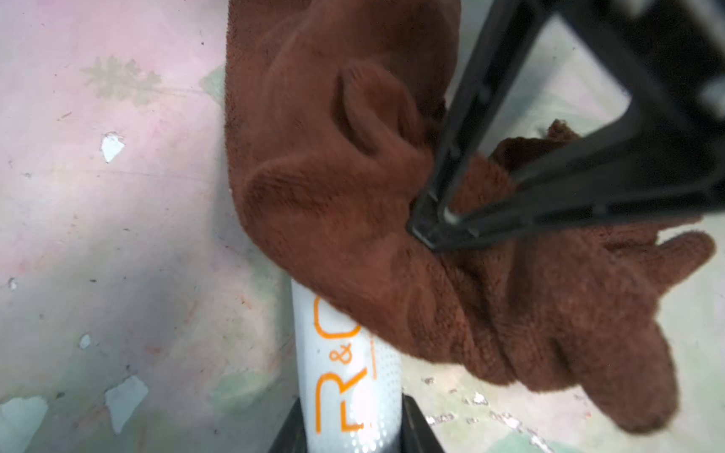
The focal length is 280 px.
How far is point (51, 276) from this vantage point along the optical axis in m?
0.104

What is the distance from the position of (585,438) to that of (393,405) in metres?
0.076

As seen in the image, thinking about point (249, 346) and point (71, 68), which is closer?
point (249, 346)

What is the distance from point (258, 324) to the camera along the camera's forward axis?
101mm

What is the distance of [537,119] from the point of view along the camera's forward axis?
0.130 meters

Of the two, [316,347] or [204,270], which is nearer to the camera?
[316,347]

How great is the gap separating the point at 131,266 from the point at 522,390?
0.151 metres

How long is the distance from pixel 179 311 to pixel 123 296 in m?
0.022

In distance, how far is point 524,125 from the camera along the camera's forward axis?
0.129m

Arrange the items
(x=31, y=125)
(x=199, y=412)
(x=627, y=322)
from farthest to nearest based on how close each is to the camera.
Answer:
(x=31, y=125)
(x=199, y=412)
(x=627, y=322)

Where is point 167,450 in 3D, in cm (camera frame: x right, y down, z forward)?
(-6.5, 7.0, 9.1)

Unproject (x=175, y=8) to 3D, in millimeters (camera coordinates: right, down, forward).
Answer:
(-89, -97, 134)

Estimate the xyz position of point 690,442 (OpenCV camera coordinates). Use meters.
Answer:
(0.116, 0.072, 0.102)

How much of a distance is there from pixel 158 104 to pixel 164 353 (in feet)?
0.319

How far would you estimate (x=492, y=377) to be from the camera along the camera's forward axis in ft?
0.304

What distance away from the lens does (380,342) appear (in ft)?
0.270

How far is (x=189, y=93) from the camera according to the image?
125mm

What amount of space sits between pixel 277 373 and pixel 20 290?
10.2cm

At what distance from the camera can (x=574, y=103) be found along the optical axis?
0.439ft

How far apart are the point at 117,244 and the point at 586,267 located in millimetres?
158

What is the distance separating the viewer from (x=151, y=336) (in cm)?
10.0

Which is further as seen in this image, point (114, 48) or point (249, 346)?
point (114, 48)

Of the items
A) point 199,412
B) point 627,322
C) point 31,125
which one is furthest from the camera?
point 31,125
